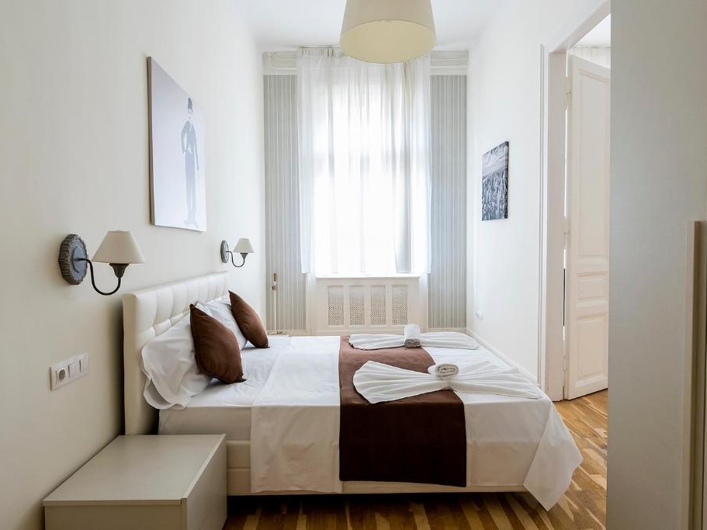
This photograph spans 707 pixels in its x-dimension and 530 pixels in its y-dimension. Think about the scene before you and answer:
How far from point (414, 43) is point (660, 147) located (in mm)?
1925

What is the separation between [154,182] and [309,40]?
3504mm

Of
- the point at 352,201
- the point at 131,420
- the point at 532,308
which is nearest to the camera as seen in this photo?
the point at 131,420

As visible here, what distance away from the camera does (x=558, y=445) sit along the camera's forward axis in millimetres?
2071

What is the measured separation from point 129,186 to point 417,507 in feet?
6.53

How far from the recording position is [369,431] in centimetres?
207

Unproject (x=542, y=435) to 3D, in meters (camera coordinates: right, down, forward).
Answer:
(0.85, 0.77, 2.09)

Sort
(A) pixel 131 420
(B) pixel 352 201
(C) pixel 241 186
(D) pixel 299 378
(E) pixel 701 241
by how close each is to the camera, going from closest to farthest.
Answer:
(E) pixel 701 241 → (A) pixel 131 420 → (D) pixel 299 378 → (C) pixel 241 186 → (B) pixel 352 201

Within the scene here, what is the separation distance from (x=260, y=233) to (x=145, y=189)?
9.63 ft

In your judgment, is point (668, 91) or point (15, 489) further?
point (15, 489)

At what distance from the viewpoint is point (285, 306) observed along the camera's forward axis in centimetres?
559

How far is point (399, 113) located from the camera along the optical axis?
213 inches

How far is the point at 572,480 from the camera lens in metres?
2.40

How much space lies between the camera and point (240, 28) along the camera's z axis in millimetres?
4468

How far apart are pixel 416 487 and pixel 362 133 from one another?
13.7 ft

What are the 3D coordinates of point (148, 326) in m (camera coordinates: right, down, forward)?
(-0.92, 0.28, 2.15)

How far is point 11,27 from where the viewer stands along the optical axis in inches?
55.7

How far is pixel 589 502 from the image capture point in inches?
86.0

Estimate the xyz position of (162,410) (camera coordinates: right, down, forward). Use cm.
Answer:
(-85, 65, 213)

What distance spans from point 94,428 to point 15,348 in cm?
61

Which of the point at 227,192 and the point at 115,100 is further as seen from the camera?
the point at 227,192

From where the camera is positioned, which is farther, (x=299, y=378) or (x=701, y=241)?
(x=299, y=378)

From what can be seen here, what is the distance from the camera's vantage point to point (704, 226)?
936 mm
